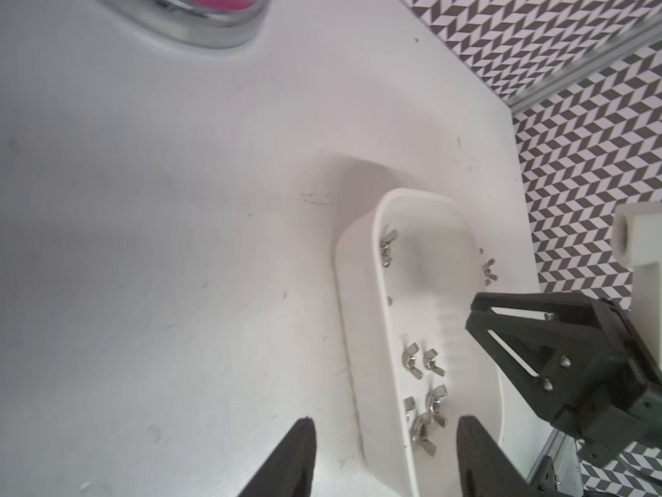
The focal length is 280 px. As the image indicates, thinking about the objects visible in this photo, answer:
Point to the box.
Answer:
[376,266]

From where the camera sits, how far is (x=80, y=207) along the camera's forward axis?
0.512ft

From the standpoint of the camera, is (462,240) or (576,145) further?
(576,145)

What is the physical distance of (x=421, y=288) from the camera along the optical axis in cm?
30.1

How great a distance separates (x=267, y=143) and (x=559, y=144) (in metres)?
0.684

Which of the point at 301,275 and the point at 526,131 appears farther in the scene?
the point at 526,131

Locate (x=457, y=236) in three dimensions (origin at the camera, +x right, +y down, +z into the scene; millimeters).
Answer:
(138, -11, 285)

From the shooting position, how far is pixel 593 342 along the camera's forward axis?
0.143m

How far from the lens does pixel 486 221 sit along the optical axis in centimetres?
44.0

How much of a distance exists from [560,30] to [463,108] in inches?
9.75

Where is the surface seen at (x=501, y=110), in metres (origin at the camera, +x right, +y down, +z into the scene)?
(0.369, -0.278, 0.569)

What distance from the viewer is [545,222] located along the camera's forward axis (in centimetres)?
60.0

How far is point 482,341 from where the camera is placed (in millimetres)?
193

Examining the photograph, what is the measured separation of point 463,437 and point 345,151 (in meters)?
0.239

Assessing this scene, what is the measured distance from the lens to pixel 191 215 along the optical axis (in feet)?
0.603

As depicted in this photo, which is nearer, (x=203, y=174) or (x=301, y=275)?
(x=203, y=174)

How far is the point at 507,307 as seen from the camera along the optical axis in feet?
0.629

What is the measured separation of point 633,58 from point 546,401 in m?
0.708
